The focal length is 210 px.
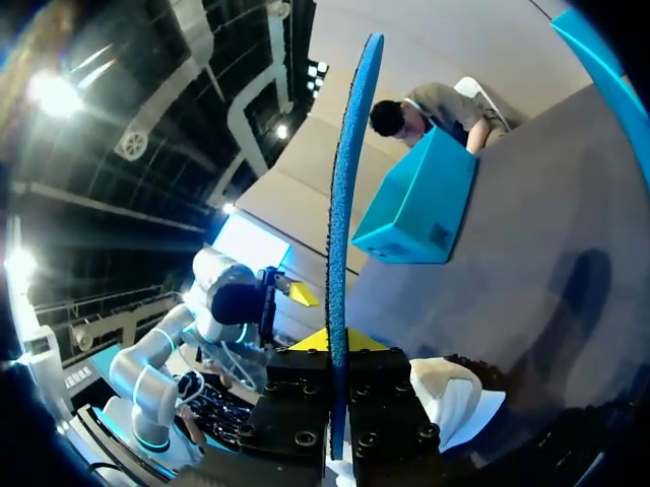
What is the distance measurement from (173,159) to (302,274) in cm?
376.9

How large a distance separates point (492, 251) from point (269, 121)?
5.997 m

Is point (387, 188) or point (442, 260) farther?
point (387, 188)

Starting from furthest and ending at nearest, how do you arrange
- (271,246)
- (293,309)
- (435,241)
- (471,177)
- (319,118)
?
(319,118) → (293,309) → (271,246) → (471,177) → (435,241)

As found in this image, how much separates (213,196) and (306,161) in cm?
383.2

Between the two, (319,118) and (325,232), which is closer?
(325,232)

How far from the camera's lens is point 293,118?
5016 millimetres

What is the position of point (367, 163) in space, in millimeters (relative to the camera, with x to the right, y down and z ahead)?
(321, -1002, 2348)

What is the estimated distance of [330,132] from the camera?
2.297m

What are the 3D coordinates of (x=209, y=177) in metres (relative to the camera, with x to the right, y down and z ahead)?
(-3.155, -1.764, 4.296)

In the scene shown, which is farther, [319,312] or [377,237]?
[319,312]

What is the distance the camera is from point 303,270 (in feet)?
6.378

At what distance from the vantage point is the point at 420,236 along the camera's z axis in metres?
0.386

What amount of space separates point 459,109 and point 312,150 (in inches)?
73.46

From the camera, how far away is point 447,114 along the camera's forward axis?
791 millimetres

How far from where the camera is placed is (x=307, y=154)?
229.3 cm

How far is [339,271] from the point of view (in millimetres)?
75

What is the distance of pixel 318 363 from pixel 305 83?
5721mm

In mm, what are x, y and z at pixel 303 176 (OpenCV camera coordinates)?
(-414, -836, 2309)

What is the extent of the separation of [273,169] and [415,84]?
1.759 meters

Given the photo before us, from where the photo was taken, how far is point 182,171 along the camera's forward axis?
3432mm

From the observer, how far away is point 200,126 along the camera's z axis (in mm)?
3125

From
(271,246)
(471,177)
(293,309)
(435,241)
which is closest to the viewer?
(435,241)
